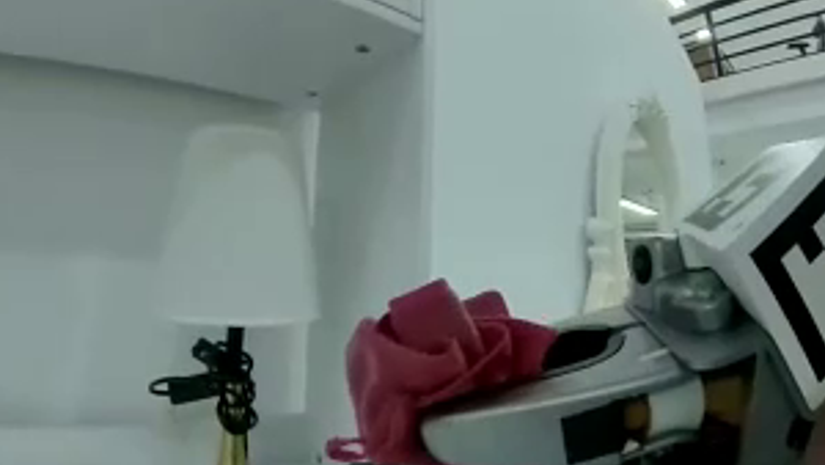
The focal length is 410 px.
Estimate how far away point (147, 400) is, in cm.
44.8
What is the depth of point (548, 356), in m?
0.190
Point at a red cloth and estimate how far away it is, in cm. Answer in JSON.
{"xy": [441, 345], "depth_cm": 16.2}
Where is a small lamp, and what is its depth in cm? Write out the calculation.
Pixel: (235, 268)
Endpoints: (159, 311), (310, 320)
Apparent size = √((310 - 159)² + (320 - 311)²) = 151 px
Actual size ≈ 12.4 cm
Depth = focal length · actual size / apparent size = 410 · 12.4 / 151 = 33.7 cm
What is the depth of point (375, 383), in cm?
15.8
